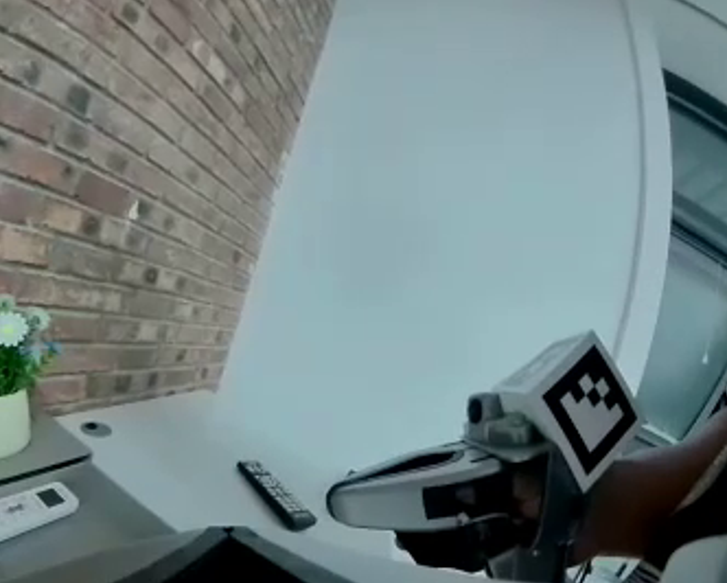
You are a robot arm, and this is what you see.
Q: the depth at the white remote control located at (12, 516) (cm)?
A: approx. 14.0 cm
Q: Along the viewing direction, how far away is the spot at pixel (445, 340) (cm)?
A: approx. 93.9 cm
Q: Which has the larger depth value, the spot at pixel (351, 362) or the spot at pixel (145, 358)?
A: the spot at pixel (351, 362)
Q: Say the depth of the spot at pixel (125, 389). Use cm.
A: approx. 54.5 cm
Q: Which is nearer in depth, the spot at pixel (86, 343) or the spot at pixel (3, 152)?
A: the spot at pixel (3, 152)
Q: Taking depth into account, what's the distance between the white remote control located at (12, 516) and the spot at pixel (351, 362) (cm)?
A: approx. 85.9 cm
Q: I want to know how far the spot at pixel (222, 90) is from the camera. Use cm.
A: approx. 67.0 cm
Q: Please compute the straight-line distance between the spot at pixel (3, 152) and the spot at pixel (445, 340). Use cm.
A: approx. 99.5 cm
